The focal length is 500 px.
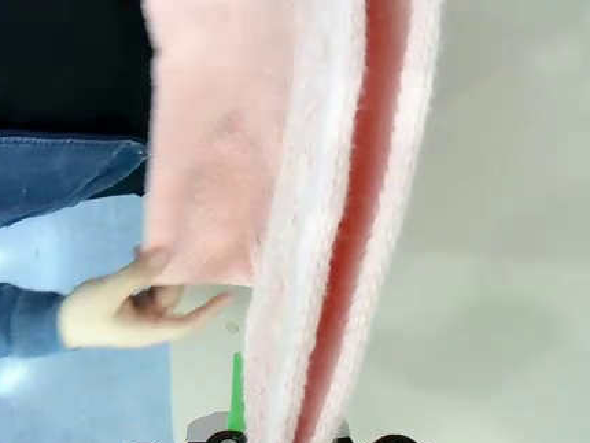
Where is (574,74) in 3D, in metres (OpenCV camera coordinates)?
(0.286, -0.152, 0.440)

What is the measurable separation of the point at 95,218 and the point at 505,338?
5.497ft

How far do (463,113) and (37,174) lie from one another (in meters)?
0.438

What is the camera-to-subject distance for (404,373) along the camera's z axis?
1.879ft

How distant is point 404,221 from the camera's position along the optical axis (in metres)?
0.537

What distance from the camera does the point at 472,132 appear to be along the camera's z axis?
0.491m

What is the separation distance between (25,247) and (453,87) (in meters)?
2.108

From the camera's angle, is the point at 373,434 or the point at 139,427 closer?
the point at 373,434

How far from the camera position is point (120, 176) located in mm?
594

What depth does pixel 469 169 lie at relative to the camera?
0.500 metres

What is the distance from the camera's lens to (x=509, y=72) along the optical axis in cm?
46.4

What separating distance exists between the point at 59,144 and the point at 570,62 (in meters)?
0.520

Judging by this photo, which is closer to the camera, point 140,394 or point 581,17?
point 581,17

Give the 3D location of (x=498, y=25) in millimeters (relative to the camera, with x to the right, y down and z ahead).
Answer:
(210, -203, 457)

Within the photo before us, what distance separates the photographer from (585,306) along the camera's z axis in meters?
0.480

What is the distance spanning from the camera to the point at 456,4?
0.468 m

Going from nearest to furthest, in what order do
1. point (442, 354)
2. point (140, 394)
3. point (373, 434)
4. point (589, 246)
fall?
1. point (589, 246)
2. point (442, 354)
3. point (373, 434)
4. point (140, 394)

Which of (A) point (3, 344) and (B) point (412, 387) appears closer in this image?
(A) point (3, 344)

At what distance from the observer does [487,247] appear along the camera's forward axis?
510mm

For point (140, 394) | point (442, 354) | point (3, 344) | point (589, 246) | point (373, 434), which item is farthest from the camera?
point (140, 394)

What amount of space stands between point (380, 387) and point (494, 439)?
6.43 inches

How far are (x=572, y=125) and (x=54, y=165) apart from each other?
1.743 feet

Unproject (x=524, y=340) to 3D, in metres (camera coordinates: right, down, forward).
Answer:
(0.262, 0.131, 0.512)
